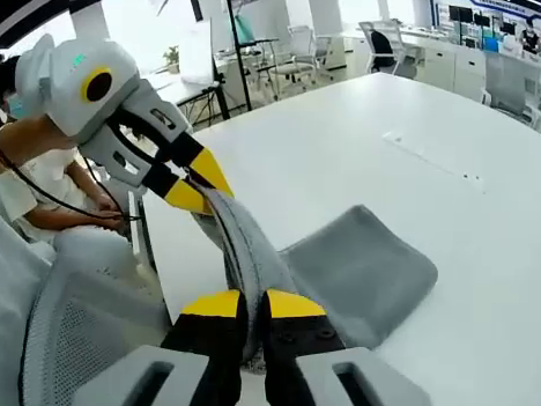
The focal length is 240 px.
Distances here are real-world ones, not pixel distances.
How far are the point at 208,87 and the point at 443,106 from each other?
0.844 metres

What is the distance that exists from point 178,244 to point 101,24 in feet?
15.865

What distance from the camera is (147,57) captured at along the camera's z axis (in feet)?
10.901

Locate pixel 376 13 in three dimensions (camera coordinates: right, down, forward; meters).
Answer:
(2.694, -4.417, 4.159)

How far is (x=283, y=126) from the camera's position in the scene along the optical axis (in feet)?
2.252

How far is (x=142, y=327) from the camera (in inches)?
10.46

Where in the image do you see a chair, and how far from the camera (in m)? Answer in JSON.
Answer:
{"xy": [84, 340], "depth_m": 0.179}

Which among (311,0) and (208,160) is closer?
(208,160)

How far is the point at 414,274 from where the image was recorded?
287 mm

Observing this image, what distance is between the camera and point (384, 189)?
0.428 meters

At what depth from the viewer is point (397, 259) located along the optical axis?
31.2 centimetres

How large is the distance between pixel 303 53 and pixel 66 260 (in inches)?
135.30

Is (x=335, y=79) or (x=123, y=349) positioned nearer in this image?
(x=123, y=349)

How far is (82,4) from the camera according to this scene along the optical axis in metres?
2.259

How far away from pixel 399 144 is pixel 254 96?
3.039 meters

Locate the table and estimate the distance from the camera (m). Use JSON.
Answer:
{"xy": [420, 167], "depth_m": 0.454}

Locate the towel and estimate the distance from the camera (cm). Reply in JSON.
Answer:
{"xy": [356, 265], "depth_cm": 32.1}

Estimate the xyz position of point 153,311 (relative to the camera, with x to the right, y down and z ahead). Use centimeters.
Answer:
(-16.1, 15.8, 29.4)

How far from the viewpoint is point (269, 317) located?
0.295ft
